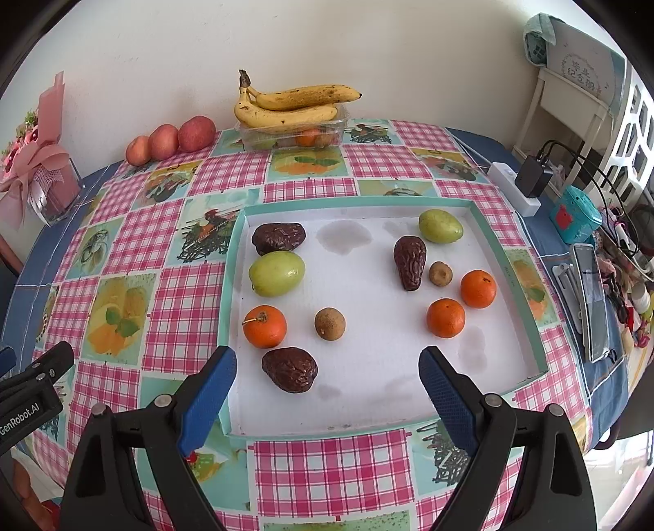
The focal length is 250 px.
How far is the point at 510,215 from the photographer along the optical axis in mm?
288

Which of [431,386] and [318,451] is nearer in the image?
[431,386]

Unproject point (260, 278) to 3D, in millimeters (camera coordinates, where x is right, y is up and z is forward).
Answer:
(-53, 2, 197)

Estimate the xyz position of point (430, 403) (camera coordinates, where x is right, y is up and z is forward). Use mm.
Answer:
(84, -99, 173)

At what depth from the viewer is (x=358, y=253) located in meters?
0.250

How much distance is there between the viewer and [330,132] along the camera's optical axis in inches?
12.86

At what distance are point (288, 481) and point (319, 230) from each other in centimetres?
24.0

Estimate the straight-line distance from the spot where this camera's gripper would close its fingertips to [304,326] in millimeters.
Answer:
82

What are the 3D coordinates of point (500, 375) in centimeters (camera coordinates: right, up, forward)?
(16.2, -8.8, 17.9)

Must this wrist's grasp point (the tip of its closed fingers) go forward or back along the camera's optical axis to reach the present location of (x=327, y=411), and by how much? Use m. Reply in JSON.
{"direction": "forward", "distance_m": 0.044}

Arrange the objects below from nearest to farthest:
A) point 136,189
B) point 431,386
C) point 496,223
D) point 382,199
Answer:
point 431,386 → point 382,199 → point 496,223 → point 136,189

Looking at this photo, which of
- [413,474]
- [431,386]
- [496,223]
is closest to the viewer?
[431,386]

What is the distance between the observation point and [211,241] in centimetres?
26.5

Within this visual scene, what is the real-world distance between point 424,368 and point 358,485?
121 millimetres

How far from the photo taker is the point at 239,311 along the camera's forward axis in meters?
0.215

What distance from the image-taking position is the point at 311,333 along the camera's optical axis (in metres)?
0.206

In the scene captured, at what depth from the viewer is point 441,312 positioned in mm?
188

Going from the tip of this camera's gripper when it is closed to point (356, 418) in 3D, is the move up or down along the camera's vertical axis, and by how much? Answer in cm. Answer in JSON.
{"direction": "down", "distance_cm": 6.8}

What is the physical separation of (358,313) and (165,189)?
345mm

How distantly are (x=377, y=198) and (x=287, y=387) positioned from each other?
20.9 centimetres

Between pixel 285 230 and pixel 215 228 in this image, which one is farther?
pixel 215 228

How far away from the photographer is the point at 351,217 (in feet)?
0.908

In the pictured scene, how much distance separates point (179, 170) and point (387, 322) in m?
0.400

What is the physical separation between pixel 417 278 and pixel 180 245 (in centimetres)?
26.5

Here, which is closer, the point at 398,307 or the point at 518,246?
the point at 398,307

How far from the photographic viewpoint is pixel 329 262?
0.801 ft

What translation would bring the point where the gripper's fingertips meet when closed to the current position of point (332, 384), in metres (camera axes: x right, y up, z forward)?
(0.004, -0.045, 0.054)
